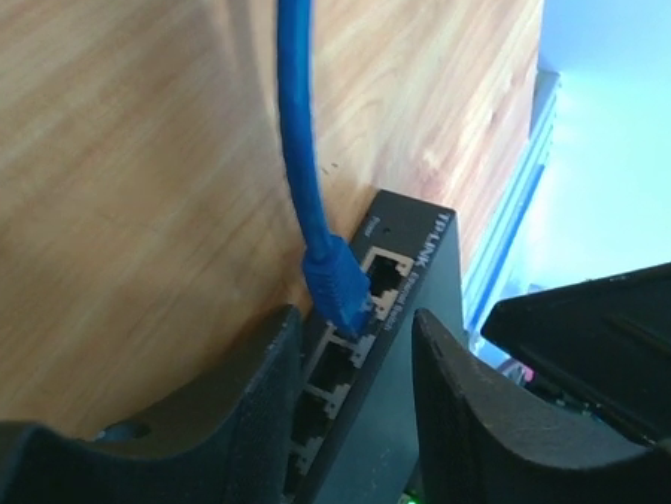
I'm checking: the point at (184,388) further than 2 inches from the camera?
A. No
B. Yes
Answer: B.
I'm checking: the point at (380,88) further than 14 inches from the camera?
A. Yes
B. No
Answer: B.
I'm checking: the point at (306,337) further than 3 inches from the camera?
A. No
B. Yes
Answer: B.
I'm checking: the point at (445,227) further than 4 inches from the camera?
A. Yes
B. No
Answer: A.
I'm checking: the point at (157,87) further than 9 inches from the camera?
A. Yes
B. No
Answer: B.
I'm checking: the point at (121,117) further than 1 inch from the camera?
A. No
B. Yes
Answer: B.
Depth estimate for the point at (32,342), please.
A. 2 inches
B. 3 inches
C. 1 inch
D. 6 inches
Answer: B.
